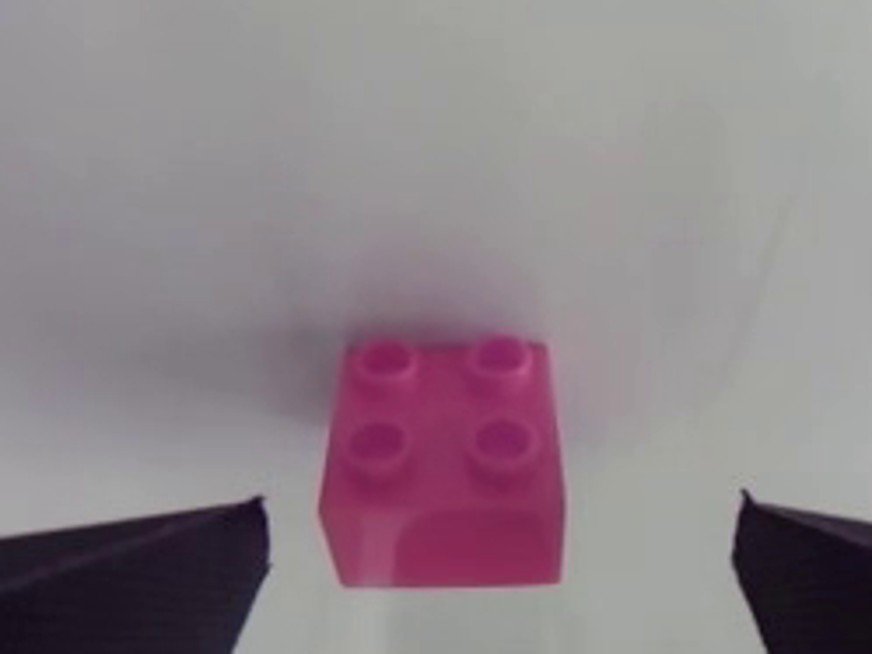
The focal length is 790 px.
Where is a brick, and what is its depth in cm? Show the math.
Location: (446, 456)
Edge pixels: (327, 459), (558, 459)
Size in the image = 558 - 327 = 231 px
Physical size ≈ 3.0 cm
Depth = focal length · physical size / size in the image = 790 · 3.0 / 231 = 10.3 cm
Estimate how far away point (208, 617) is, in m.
0.088
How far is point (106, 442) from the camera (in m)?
0.134
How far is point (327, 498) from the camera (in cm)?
9.9
